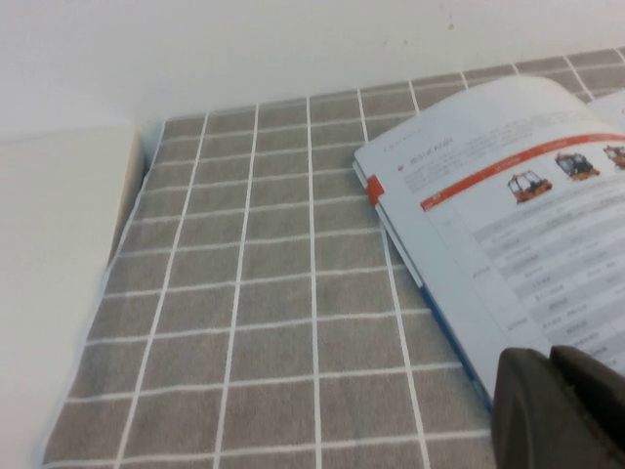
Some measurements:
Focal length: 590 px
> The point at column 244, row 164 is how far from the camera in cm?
50.5 centimeters
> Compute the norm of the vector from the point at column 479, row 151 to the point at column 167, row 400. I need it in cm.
26.0 centimeters
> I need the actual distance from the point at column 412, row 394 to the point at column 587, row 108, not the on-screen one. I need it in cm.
26.8 centimeters
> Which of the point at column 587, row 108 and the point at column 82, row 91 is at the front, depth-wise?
The point at column 587, row 108
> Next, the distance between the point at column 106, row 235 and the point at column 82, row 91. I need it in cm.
19.0 centimeters
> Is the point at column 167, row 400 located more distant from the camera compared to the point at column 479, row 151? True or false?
False
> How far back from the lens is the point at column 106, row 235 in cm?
44.6 centimeters
